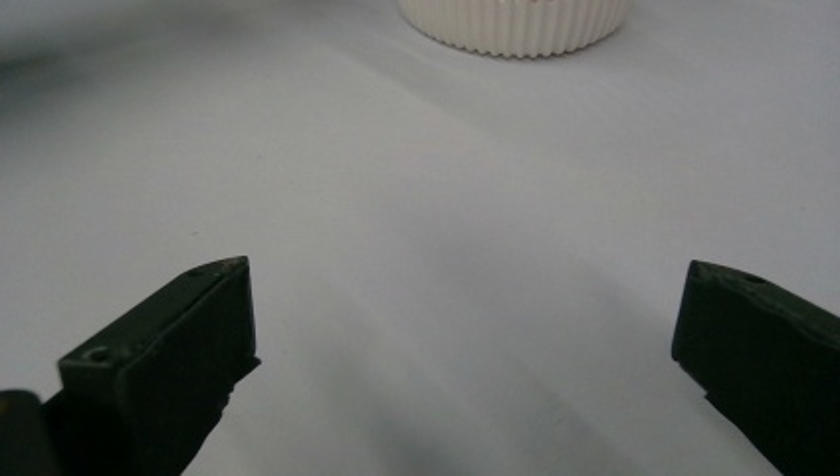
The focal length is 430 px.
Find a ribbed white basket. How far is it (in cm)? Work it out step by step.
Location: (524, 28)
Edges: (419, 28), (615, 28)
Size in pixels = 615 − 419 = 196 px
Real size ≈ 11.0 cm
Distance = focal length × real size ÷ size in pixels = 430 × 11.0 ÷ 196 = 24.1 cm
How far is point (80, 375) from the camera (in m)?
0.052
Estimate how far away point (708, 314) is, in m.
0.080
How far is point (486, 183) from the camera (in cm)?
17.8
